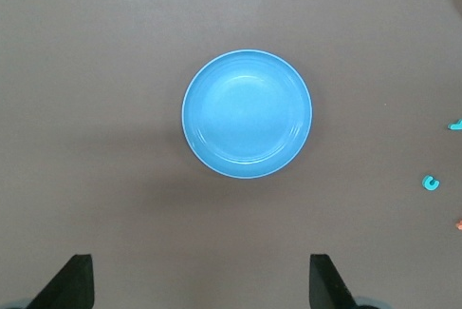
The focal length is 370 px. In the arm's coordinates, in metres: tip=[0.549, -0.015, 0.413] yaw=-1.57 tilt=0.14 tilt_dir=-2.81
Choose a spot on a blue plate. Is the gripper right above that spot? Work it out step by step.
Blue plate: pixel (247, 104)
Spot straight below the gripper: (206, 105)
Offset right in the image ≈ 0.063 m
Offset up in the image ≈ 0.001 m
Image right, in the arm's axes = (cos(yaw), sin(yaw)) = (cos(-1.57), sin(-1.57)) = (0.001, -1.000)
Image up, in the arm's axes = (-sin(yaw), cos(yaw)) = (1.000, 0.001)
Move = offset right × image right + offset up × image up = 0.063 × (0.001, -1.000) + 0.001 × (1.000, 0.001) = (0.001, -0.063) m
Target = tip + move = (0.549, -0.015) + (0.001, -0.063) = (0.550, -0.078) m
Length of the move = √(0.001² + (-0.063)²) = 0.063 m
Lined up (within 0.02 m)? 0.063 ≥ 0.02, so no
